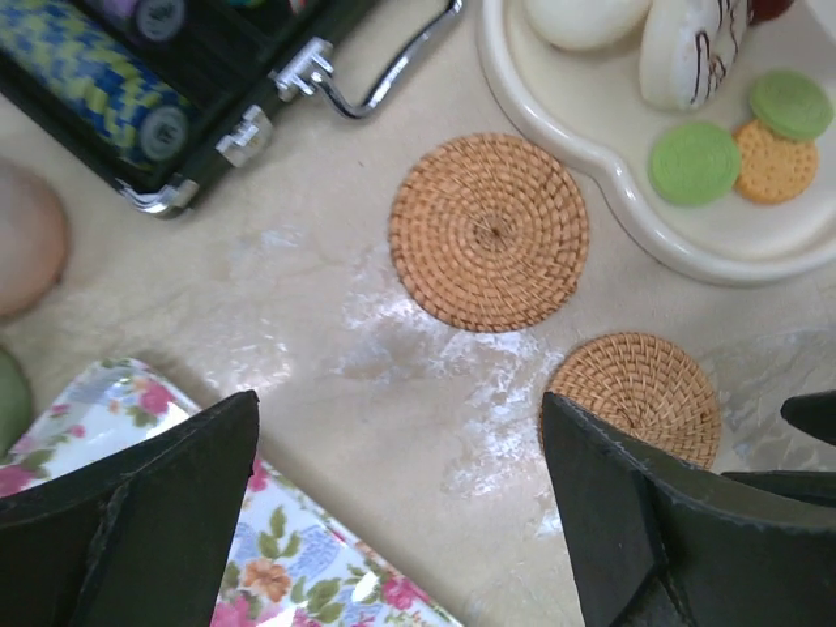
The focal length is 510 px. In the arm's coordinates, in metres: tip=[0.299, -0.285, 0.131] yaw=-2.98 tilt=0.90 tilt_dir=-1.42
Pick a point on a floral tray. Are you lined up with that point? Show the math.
Floral tray: pixel (301, 571)
Where the gripper would land if lowered vertically: (403, 377)
Offset right in the image: about -0.053 m
Offset up in the image: about -0.101 m
Image right, in the arm's axes = (cos(yaw), sin(yaw)) = (cos(-2.98), sin(-2.98)) = (-0.987, -0.161)
Image up, in the arm's axes = (-sin(yaw), cos(yaw)) = (0.161, -0.987)
Move = offset right * image right + offset up * image up = -0.053 * (-0.987, -0.161) + (-0.101) * (0.161, -0.987) = (0.036, 0.108) m
New position = tip + move = (0.299, -0.285) + (0.036, 0.108) = (0.335, -0.177) m
Distance to move = sqrt(0.036^2 + 0.108^2) = 0.114 m
Lined up (within 0.02 m)? 0.114 >= 0.02, so no
